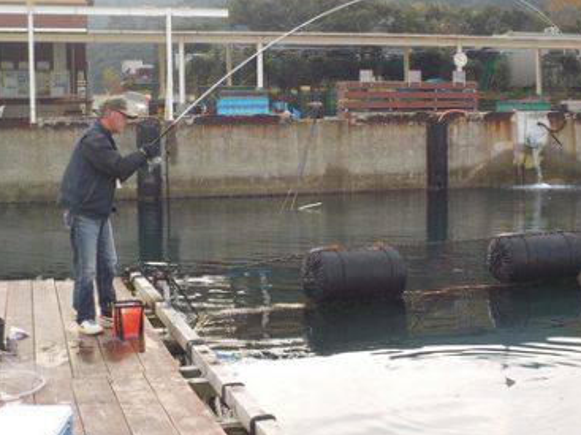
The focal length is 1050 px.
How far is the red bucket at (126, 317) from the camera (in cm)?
788.7
